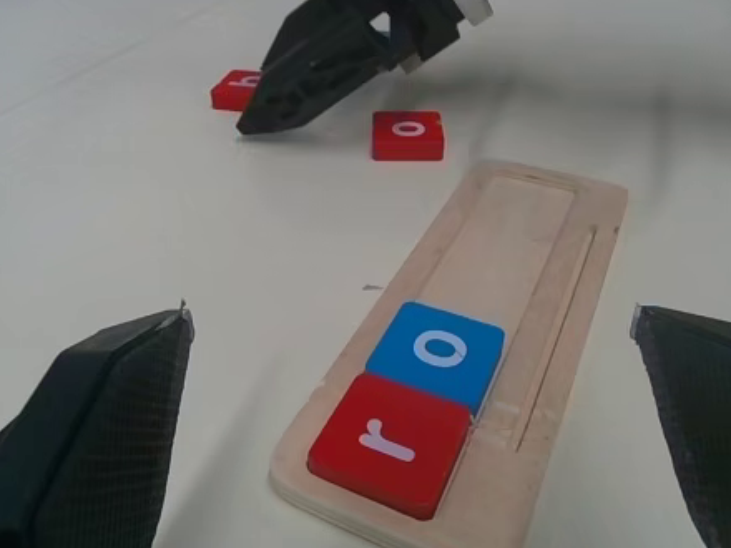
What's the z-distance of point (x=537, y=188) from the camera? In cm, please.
Close to 28.3 cm.
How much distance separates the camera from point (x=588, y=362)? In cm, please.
I'd estimate 20.9 cm.
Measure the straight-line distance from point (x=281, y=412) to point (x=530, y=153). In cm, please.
My estimate is 18.8 cm.
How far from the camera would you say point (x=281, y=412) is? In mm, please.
193 mm or so.
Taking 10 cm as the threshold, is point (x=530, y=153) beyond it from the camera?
Yes
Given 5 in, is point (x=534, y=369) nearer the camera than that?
No
